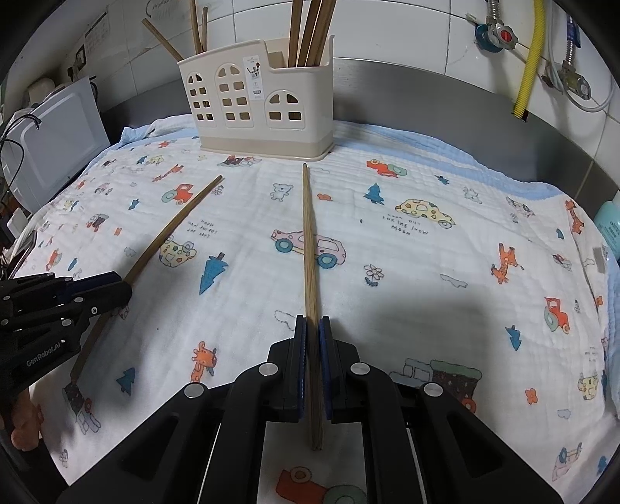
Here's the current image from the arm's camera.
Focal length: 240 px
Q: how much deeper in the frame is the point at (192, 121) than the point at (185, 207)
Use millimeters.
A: around 151 mm
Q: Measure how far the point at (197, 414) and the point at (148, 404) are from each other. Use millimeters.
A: around 90 mm
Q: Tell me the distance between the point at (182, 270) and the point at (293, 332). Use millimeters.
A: around 94 mm
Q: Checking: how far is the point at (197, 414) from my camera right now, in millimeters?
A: around 49 mm
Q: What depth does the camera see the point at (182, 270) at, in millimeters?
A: around 157 mm
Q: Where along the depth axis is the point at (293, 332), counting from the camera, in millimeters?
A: around 129 mm
